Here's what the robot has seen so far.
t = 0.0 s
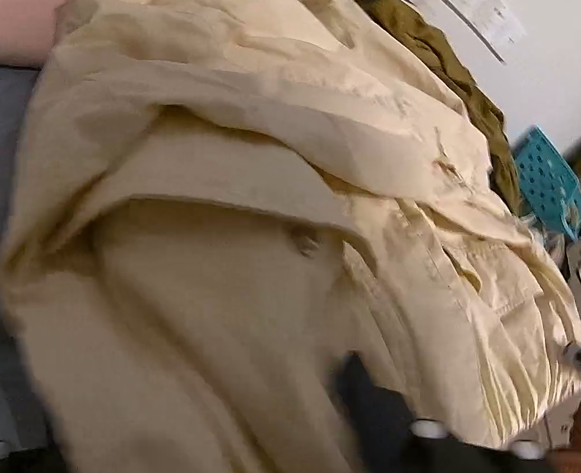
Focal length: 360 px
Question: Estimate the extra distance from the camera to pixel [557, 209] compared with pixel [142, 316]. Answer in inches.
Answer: Approximately 27.3 inches.

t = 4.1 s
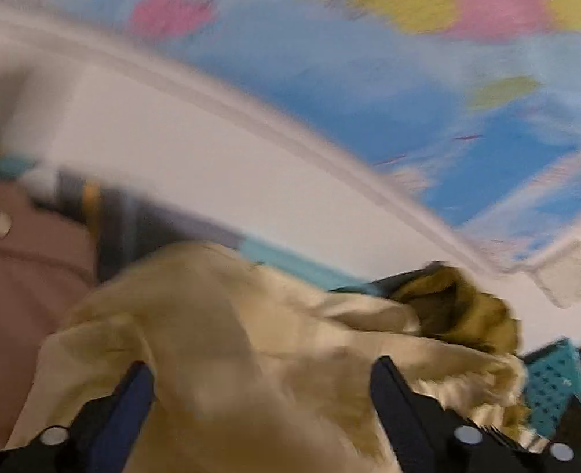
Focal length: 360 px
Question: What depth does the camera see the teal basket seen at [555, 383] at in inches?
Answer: Approximately 28.1 inches.

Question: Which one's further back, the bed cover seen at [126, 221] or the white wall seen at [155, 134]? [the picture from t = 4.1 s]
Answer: The bed cover.

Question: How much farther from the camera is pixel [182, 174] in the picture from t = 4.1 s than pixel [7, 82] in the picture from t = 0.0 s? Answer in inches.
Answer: 3.3 inches.

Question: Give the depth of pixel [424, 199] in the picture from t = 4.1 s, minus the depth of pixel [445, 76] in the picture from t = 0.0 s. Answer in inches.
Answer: -7.2 inches.

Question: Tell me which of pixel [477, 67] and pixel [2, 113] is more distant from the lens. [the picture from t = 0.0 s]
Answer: Pixel [477, 67].

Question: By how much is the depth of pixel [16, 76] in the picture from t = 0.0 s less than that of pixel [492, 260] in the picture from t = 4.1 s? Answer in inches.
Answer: 8.3 inches.

